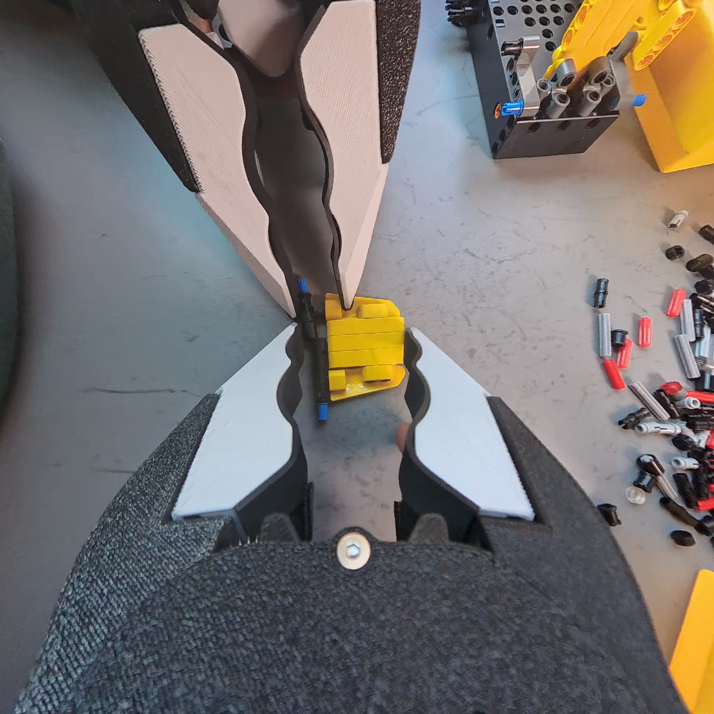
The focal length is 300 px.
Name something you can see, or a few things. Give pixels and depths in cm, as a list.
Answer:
- yellow bin (687, 116): 14.6 cm
- small yellow brick assembly (365, 340): 14.7 cm

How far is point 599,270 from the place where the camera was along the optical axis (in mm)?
169

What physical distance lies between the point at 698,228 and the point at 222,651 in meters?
0.28

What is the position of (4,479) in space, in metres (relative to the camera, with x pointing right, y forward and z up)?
(-0.161, 0.137, -0.056)

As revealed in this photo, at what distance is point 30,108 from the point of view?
0.16 meters

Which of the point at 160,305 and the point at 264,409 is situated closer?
the point at 264,409

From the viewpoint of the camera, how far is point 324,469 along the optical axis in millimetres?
146

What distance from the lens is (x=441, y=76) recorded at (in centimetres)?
18.2

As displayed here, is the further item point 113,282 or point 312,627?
point 113,282

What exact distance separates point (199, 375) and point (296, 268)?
7.3 centimetres

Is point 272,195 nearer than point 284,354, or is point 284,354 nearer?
point 284,354

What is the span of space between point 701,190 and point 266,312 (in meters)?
0.27

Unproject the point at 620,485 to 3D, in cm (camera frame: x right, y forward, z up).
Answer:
(13.3, 15.2, -6.5)

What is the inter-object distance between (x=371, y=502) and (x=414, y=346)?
80 millimetres

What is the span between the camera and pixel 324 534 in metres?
0.14

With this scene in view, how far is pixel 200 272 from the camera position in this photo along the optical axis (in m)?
0.16

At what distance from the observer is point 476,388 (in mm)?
95

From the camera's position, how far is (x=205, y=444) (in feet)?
0.25
